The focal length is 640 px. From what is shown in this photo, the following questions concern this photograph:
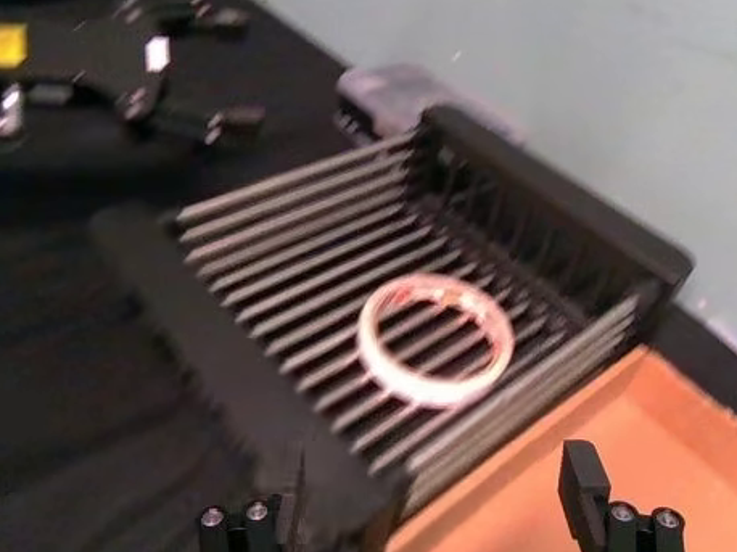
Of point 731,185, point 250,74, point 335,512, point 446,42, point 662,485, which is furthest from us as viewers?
point 250,74

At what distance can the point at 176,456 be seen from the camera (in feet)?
1.098

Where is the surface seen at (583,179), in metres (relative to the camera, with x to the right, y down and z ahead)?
(0.170, -0.076, 0.489)

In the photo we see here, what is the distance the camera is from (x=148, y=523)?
1.008 ft

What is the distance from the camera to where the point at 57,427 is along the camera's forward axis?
1.124 ft

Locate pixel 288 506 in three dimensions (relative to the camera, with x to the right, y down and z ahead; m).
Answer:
(-0.020, 0.057, 0.160)

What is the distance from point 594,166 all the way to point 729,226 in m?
0.112

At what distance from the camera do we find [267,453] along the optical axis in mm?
241

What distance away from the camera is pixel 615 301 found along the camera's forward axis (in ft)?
1.240

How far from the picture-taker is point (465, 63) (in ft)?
1.827

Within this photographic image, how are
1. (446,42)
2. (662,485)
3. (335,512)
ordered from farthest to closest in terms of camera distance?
(446,42) → (662,485) → (335,512)

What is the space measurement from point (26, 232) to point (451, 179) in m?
0.301

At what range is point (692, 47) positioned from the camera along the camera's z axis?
382 mm

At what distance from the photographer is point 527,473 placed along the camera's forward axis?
33.8 centimetres

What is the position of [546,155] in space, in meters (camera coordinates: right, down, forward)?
(0.147, -0.100, 0.513)

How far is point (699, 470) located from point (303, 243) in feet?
0.939

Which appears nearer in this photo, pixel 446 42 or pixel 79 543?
pixel 79 543

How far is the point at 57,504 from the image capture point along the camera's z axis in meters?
0.311

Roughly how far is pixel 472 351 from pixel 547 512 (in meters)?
0.108

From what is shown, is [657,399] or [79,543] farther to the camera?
[657,399]

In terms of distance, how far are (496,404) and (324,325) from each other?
14.2 centimetres

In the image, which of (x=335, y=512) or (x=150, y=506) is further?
(x=150, y=506)

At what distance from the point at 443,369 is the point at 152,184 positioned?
0.282 meters
